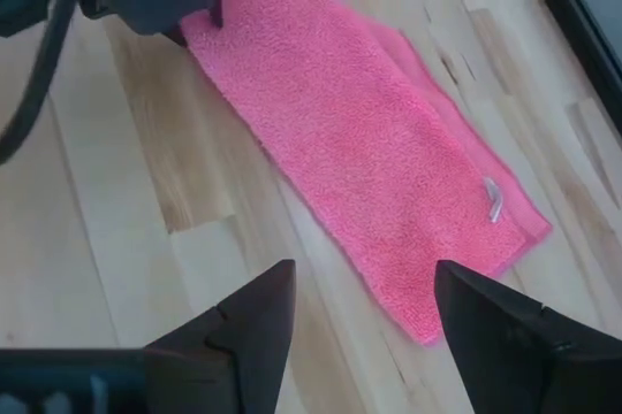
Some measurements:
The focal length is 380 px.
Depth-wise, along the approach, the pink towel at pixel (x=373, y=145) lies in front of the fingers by 8in.
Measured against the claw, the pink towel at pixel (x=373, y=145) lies right.
